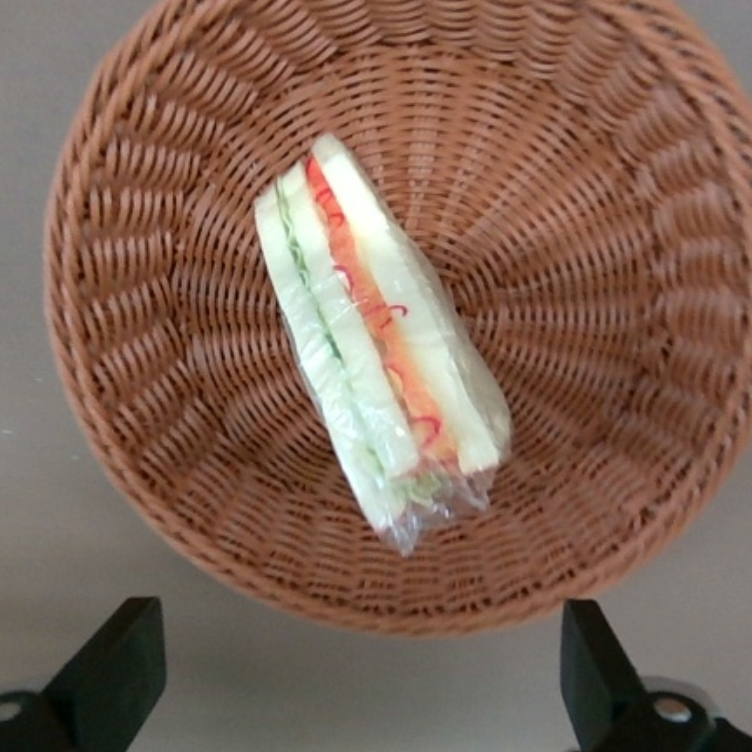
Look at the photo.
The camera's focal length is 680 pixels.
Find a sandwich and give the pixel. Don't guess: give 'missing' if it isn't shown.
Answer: (381, 363)
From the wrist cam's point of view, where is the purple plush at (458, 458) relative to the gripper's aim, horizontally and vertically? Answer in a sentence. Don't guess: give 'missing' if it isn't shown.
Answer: missing
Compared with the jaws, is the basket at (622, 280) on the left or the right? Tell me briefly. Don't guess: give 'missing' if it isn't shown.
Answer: Should be right.
